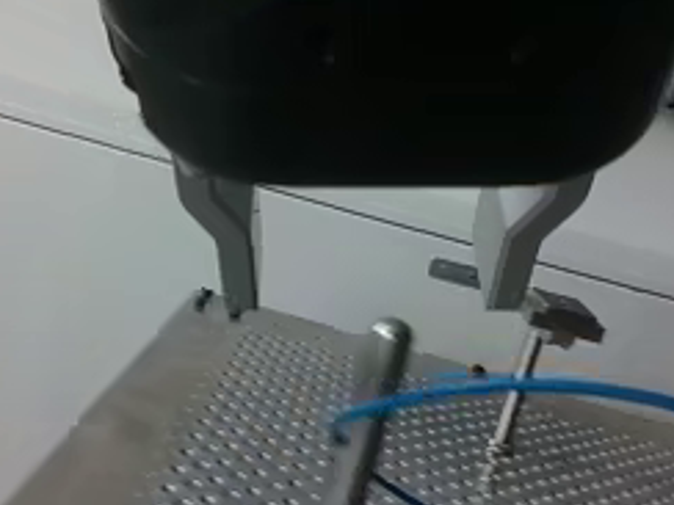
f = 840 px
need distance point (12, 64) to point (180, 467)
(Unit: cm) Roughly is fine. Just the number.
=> 114
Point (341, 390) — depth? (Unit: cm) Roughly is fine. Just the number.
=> 59
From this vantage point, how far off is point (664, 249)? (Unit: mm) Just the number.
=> 1382
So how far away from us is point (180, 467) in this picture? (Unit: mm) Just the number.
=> 435
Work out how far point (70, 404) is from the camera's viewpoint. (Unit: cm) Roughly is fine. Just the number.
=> 126
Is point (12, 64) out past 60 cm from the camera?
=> Yep.
